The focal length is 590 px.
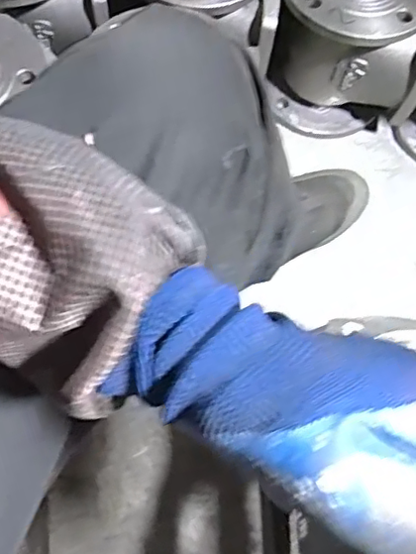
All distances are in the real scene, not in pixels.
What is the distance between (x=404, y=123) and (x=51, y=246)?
69.8cm

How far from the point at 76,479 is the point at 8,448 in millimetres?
366

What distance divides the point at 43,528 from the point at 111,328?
1.646ft

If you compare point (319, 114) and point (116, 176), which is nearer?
point (116, 176)

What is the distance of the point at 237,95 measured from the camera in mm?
287

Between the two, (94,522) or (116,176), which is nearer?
(116,176)

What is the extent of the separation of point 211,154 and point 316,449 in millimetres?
161

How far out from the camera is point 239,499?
63.8 cm

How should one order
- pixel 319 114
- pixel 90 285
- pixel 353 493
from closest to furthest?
pixel 353 493 < pixel 90 285 < pixel 319 114

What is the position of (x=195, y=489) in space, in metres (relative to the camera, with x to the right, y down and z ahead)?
(-0.014, 0.226, 0.643)

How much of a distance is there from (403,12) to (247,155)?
45.0 centimetres

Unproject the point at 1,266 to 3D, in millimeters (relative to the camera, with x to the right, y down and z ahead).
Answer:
(-76, -4, 212)

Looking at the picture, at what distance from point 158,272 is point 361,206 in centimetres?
56.4

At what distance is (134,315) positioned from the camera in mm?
190

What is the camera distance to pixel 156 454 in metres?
0.65

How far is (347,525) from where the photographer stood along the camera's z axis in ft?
0.57

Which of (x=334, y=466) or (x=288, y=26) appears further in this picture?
(x=288, y=26)

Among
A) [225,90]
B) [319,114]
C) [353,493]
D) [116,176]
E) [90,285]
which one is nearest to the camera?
[353,493]

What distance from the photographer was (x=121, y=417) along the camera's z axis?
650 mm

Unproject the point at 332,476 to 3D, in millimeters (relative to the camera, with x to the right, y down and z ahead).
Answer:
(35, 56, 171)

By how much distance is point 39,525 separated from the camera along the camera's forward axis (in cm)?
60.9

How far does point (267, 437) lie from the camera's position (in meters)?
0.18

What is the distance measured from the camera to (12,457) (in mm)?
299
